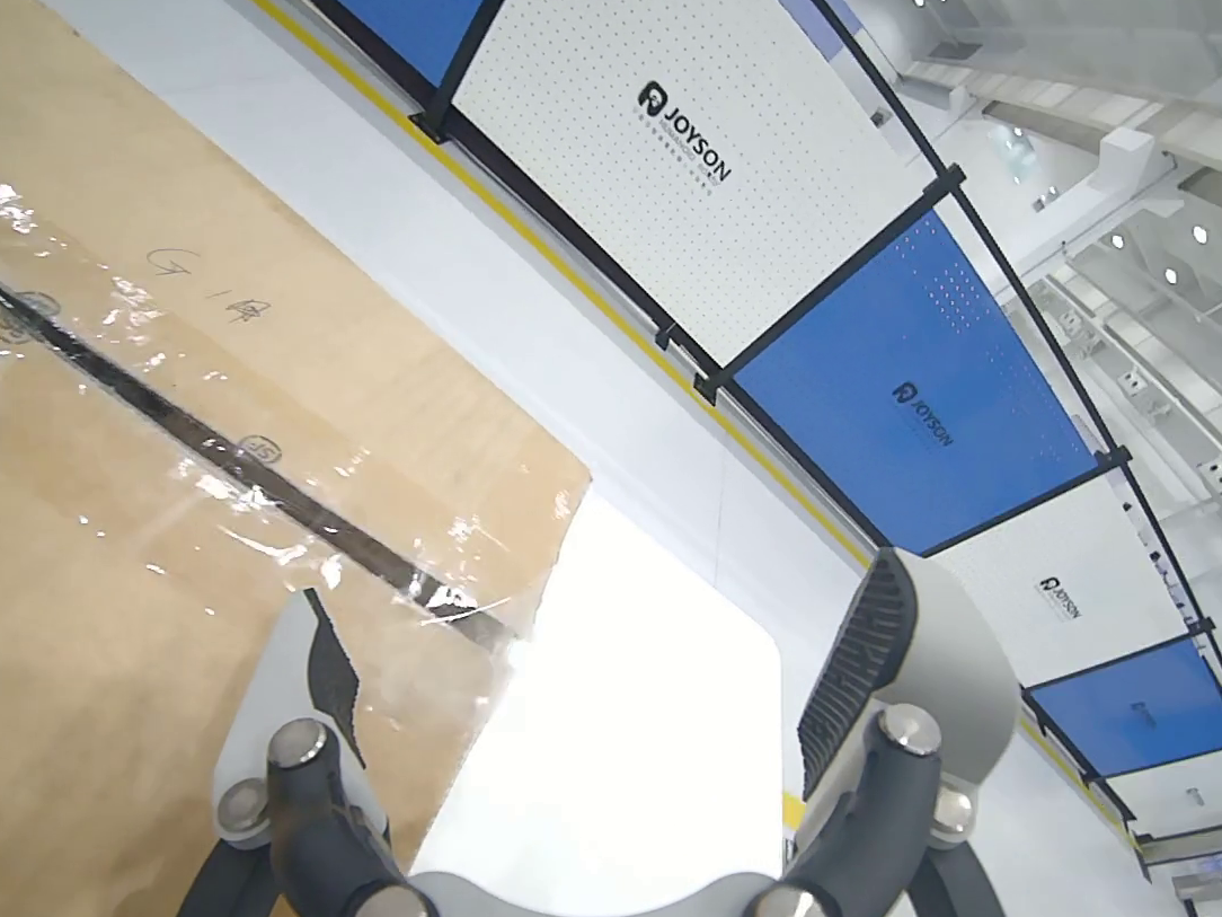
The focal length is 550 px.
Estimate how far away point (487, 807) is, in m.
0.318
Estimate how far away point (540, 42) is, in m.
1.794
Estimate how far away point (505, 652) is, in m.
0.171
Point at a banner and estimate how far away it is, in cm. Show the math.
Position in the image: (640, 76)
Edges: (577, 222), (785, 10)
Apparent size = sqrt((785 - 577)^2 + (222 - 10)^2) = 297 px
Actual size ≈ 98.3 cm
Depth = focal length * actual size / apparent size = 550 * 98.3 / 297 = 182.0 cm
